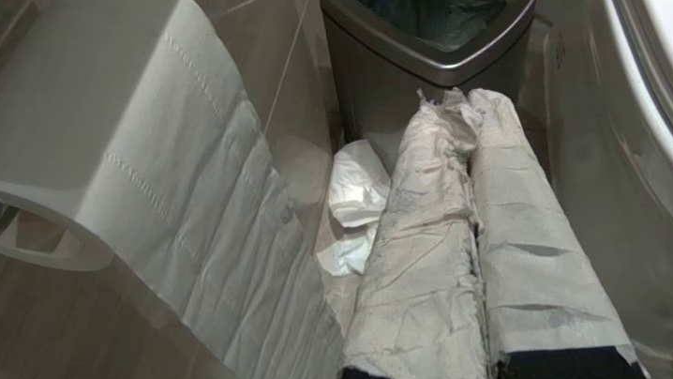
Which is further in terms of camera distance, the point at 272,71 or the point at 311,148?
the point at 311,148

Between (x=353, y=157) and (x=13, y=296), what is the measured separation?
611 mm

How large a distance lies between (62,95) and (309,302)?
0.263m

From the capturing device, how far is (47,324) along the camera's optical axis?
13.30 inches

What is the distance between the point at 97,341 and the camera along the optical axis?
38.6cm

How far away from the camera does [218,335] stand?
0.309 meters

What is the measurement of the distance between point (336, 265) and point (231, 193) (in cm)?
54.8

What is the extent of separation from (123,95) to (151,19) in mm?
33

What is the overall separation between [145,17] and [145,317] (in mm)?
267

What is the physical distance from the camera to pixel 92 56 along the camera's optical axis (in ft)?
0.717

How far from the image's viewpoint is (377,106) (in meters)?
0.757

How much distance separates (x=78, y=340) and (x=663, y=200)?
0.390 meters

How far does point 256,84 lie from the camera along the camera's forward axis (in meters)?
0.579

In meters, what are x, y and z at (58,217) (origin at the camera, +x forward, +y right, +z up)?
(0.195, -0.084, -0.008)

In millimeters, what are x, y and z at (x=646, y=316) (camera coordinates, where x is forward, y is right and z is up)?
(655, 347, -143)

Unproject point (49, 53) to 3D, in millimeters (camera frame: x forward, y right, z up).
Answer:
(217, -98, 47)

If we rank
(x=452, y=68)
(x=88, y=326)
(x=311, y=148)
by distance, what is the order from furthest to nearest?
(x=311, y=148) > (x=452, y=68) > (x=88, y=326)

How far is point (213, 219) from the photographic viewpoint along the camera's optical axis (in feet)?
0.921

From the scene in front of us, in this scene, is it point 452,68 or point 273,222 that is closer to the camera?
point 273,222

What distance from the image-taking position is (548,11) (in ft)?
3.383

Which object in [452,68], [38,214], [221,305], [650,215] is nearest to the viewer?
[38,214]

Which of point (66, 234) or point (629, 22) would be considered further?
point (629, 22)

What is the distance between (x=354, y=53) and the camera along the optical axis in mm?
703
